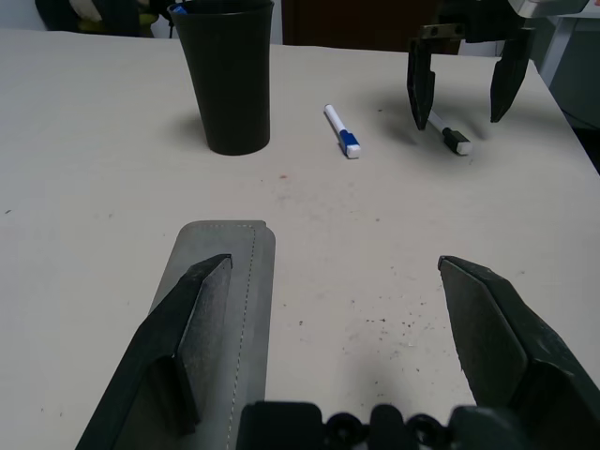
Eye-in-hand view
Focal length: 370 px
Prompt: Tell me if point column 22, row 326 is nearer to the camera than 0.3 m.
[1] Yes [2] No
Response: [1]

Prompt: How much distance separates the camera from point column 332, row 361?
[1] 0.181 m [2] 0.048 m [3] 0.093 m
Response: [1]

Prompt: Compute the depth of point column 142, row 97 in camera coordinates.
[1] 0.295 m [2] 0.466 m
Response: [2]

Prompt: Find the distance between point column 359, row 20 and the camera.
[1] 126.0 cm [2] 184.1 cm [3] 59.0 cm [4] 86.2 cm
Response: [2]

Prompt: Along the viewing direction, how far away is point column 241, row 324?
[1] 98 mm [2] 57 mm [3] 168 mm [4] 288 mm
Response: [3]

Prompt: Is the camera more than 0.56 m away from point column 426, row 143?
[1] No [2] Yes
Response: [1]

